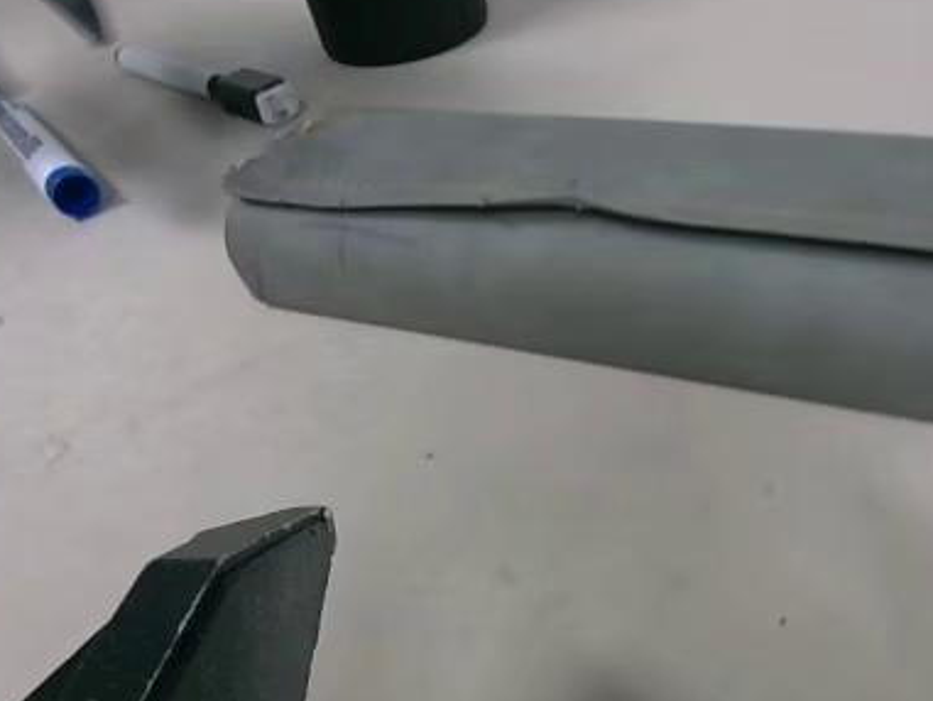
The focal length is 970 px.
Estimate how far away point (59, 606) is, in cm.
16.2
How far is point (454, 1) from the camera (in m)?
0.310
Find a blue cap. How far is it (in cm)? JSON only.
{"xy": [72, 187], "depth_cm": 27.5}
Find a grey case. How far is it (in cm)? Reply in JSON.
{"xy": [801, 263], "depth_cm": 15.4}
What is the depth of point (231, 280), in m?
0.231
